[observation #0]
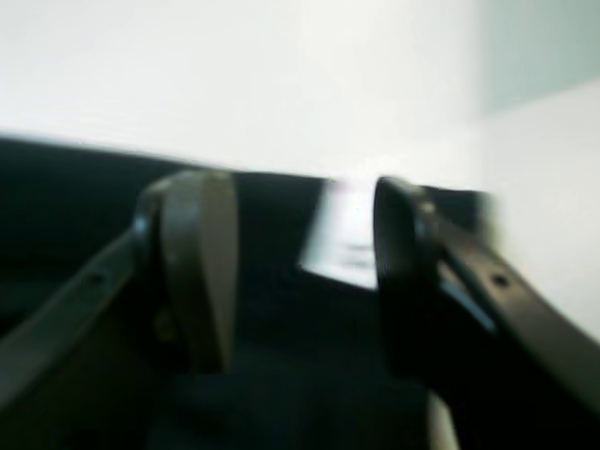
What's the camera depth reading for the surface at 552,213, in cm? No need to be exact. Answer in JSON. {"estimate_cm": 24}
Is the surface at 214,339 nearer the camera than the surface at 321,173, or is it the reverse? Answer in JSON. {"estimate": "surface at 214,339"}
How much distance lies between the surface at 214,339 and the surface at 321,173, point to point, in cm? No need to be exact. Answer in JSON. {"estimate_cm": 14}
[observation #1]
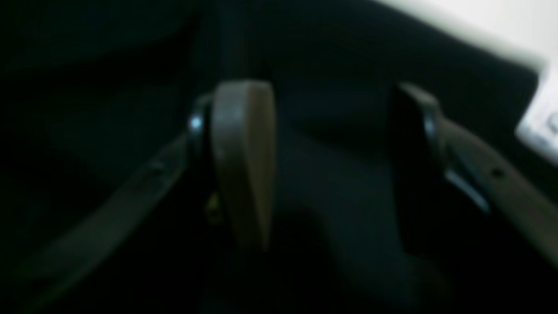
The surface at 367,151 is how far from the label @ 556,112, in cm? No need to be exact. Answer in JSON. {"estimate_cm": 10}
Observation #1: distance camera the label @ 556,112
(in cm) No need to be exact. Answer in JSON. {"estimate_cm": 17}
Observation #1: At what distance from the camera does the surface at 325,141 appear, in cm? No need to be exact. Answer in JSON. {"estimate_cm": 17}
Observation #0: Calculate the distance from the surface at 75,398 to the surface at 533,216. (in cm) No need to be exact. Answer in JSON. {"estimate_cm": 23}
